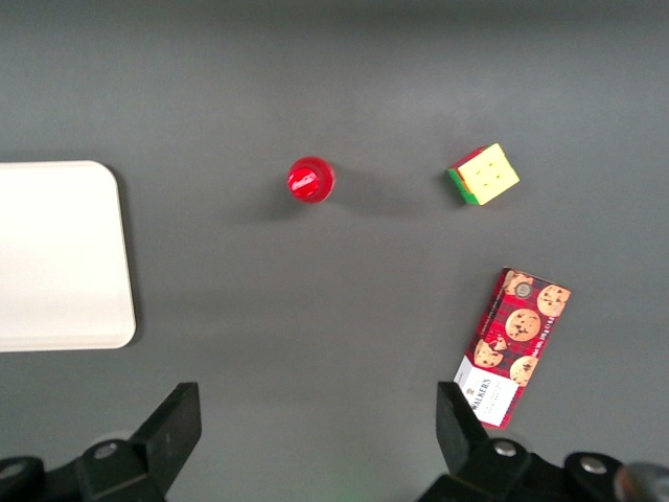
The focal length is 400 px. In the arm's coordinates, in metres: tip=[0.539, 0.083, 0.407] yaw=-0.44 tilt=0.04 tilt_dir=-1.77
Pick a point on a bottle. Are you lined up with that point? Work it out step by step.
Bottle: at (310, 180)
Going straight down, the gripper lands at: (330, 238)
Error right in the image: about -0.014 m
Error up in the image: about 0.081 m
Image right, in the arm's axes = (cos(yaw), sin(yaw)) = (cos(-0.44), sin(-0.44)) = (0.905, -0.426)
Image up, in the arm's axes = (-sin(yaw), cos(yaw)) = (0.426, 0.905)
Move = error right * image right + error up * image up = -0.014 * (0.905, -0.426) + 0.081 * (0.426, 0.905) = (0.022, 0.079) m
Target = tip + move = (0.539, 0.083) + (0.022, 0.079) = (0.561, 0.162) m
Distance to move = sqrt(0.022^2 + 0.079^2) = 0.082 m
Lined up (within 0.02 m)? 0.082 >= 0.02, so no
